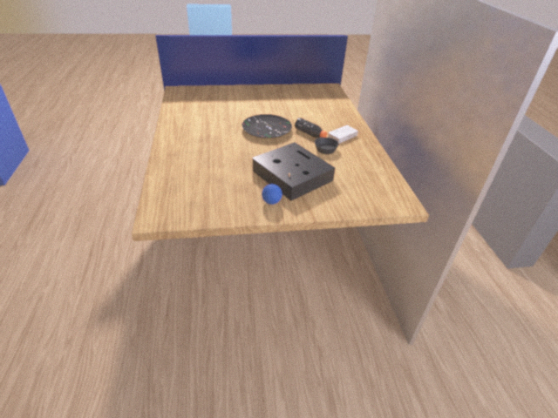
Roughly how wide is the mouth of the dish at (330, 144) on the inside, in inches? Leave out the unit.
3
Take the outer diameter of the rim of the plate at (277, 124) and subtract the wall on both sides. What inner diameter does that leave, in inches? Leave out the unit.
8
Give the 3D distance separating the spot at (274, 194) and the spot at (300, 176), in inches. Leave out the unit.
5
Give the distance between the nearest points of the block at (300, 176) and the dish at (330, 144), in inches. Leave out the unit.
3
